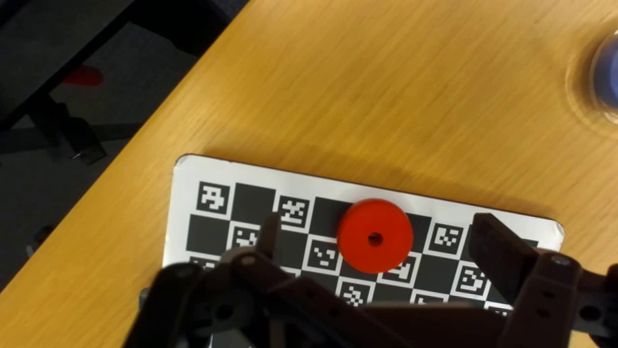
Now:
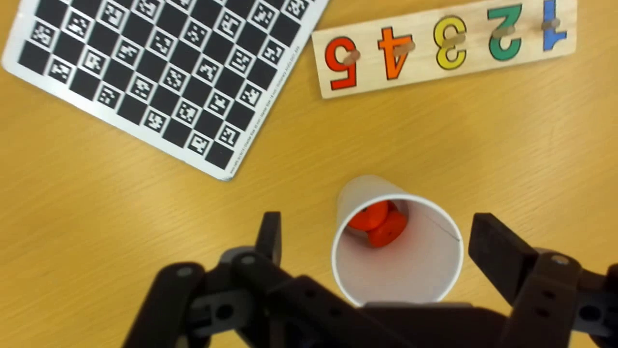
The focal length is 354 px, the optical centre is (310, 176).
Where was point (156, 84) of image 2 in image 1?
out of view
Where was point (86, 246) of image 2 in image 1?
out of view
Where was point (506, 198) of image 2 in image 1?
out of view
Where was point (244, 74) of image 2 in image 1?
out of view
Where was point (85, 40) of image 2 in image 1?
out of view
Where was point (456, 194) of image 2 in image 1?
out of view
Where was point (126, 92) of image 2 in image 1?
out of view
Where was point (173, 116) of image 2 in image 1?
out of view
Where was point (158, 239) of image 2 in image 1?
out of view
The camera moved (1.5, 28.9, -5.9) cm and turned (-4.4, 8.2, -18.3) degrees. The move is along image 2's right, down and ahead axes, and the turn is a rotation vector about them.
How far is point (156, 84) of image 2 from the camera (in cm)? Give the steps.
Match in image 1: out of view, so can't triangulate
Depth ≈ 29.4 cm
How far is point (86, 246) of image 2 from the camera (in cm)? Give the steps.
Match in image 1: out of view, so can't triangulate
Depth ≈ 34.4 cm
